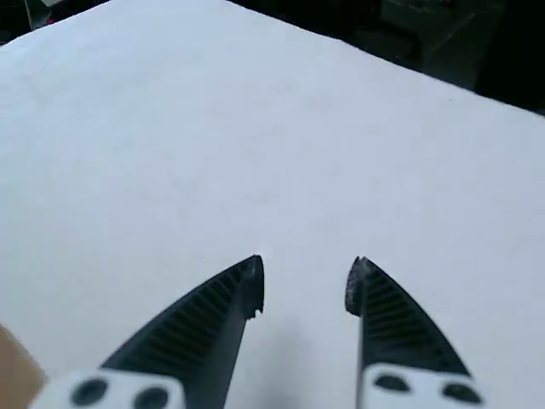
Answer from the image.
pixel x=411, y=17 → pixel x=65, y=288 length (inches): 66
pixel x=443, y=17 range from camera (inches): 60
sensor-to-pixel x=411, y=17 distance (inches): 60
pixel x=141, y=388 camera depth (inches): 3
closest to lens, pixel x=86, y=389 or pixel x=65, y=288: pixel x=86, y=389
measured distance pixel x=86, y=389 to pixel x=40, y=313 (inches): 5
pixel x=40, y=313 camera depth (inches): 7
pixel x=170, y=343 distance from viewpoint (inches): 4
